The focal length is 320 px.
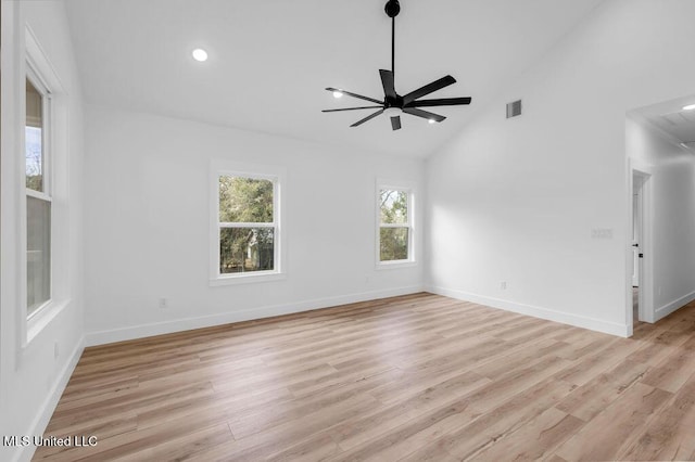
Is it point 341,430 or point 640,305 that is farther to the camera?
point 640,305

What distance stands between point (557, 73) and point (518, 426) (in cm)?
454

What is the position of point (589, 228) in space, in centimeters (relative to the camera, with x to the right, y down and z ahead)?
(314, -4, 418)

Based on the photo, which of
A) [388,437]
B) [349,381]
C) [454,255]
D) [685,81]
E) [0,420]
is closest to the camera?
[0,420]

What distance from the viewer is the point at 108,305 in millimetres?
3691

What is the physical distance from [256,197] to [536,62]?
4.54m

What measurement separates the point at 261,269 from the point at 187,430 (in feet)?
9.38

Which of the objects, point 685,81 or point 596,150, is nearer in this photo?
point 685,81

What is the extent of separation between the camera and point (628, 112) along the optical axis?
3.82 metres

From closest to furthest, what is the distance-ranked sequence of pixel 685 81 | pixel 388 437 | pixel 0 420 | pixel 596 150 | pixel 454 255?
pixel 0 420
pixel 388 437
pixel 685 81
pixel 596 150
pixel 454 255

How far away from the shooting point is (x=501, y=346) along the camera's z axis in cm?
359

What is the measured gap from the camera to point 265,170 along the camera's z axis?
15.6ft

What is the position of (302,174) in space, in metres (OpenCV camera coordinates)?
(-0.71, -0.90, 5.09)

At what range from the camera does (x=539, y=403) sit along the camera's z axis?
2.41 m

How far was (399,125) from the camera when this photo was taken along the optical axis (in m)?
3.47

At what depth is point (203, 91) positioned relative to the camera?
381 cm

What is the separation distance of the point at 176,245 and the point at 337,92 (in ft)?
9.22

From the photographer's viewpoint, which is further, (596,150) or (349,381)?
(596,150)

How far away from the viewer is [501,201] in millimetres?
5227

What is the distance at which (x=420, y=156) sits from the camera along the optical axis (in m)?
6.42

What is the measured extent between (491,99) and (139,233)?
18.0 ft

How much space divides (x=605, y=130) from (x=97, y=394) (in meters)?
5.99

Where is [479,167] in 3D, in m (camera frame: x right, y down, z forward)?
(2.27, -1.09, 5.53)
